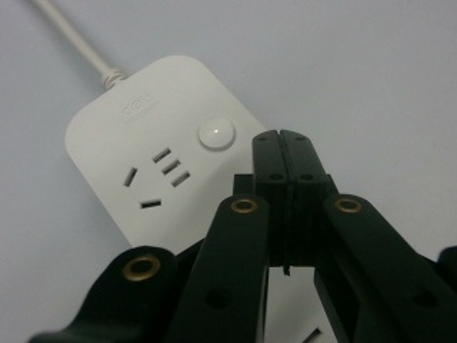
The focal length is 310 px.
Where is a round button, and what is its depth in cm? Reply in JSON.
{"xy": [216, 130], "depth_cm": 12.3}
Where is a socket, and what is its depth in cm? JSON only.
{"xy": [162, 135], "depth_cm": 12.4}
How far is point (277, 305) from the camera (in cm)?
10.4
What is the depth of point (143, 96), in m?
0.129
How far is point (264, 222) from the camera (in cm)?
6.8
